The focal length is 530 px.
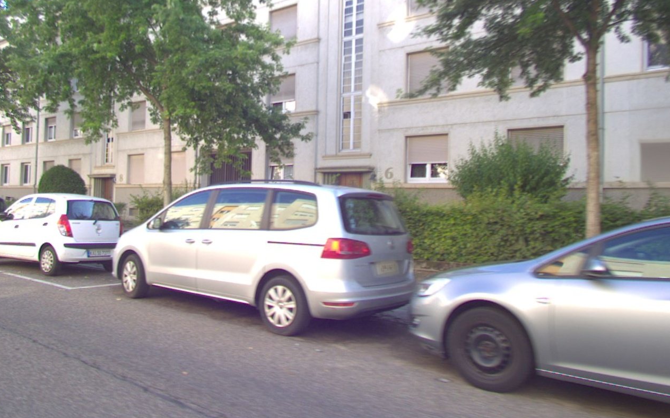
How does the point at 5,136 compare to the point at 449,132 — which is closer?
the point at 449,132

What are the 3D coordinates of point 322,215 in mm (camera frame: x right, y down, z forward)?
(-133, 62, 5650)

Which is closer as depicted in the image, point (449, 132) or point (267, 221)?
point (267, 221)

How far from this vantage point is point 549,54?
32.5ft

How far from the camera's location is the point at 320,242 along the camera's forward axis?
5.59m

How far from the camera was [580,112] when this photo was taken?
16.5m

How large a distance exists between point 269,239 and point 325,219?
29.3 inches

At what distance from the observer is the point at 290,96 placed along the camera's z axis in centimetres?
2291

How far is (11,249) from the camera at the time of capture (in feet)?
32.2

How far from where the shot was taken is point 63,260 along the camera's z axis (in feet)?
29.9

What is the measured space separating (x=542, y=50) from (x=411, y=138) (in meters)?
9.51

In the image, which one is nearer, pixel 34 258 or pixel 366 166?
pixel 34 258

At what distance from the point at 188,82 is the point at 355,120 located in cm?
1013

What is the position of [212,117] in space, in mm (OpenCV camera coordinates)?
(-3307, -2430, 14027)

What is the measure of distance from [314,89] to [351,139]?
10.0 feet

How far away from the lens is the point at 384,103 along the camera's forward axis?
789 inches

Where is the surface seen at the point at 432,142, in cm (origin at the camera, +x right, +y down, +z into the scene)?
(340, -231, 1930)

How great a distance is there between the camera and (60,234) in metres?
9.15

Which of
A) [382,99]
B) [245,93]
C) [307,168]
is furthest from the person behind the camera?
[307,168]

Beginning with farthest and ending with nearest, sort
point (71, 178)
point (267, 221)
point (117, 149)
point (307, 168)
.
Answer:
point (117, 149)
point (71, 178)
point (307, 168)
point (267, 221)

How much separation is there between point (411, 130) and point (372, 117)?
5.74ft

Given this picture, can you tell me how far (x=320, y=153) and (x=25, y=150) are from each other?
87.6ft

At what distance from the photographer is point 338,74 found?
71.0 feet
